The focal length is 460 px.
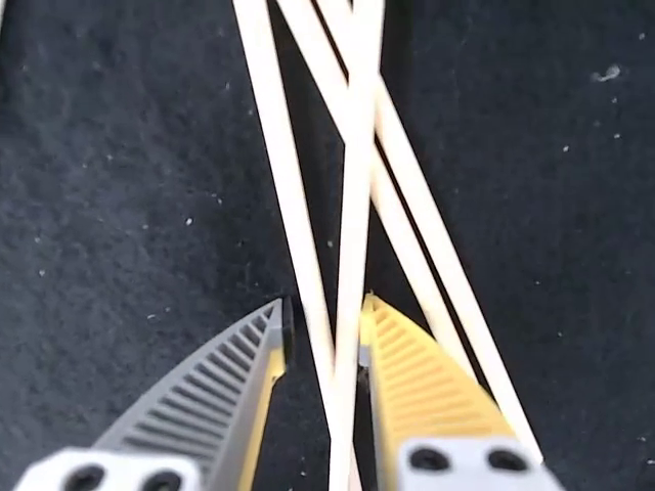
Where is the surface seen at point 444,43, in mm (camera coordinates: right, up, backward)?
(27, 41, -98)

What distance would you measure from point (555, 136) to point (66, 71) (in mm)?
107

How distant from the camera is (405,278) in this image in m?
0.116

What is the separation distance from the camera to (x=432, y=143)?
4.12 inches

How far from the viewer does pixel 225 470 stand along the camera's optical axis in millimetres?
76

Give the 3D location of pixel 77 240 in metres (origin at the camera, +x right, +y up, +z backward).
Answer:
(-0.057, 0.000, -0.113)

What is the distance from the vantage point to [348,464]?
130 mm

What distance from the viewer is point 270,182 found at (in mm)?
108

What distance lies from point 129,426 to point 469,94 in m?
0.094

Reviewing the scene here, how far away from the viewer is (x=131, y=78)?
0.100 m

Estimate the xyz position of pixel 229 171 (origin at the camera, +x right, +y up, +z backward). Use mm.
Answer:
(-20, 16, -107)

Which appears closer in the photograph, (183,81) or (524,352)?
(183,81)

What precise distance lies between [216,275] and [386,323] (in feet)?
0.141

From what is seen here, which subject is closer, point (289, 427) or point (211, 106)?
point (211, 106)

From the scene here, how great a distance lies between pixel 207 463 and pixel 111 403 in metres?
0.067

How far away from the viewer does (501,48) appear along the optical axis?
9.8 cm

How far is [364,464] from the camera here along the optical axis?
5.38 inches

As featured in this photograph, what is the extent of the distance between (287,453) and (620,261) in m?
0.102

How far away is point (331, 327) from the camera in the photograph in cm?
11.8

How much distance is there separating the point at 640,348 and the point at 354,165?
9.1 cm

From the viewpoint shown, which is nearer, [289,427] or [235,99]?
[235,99]
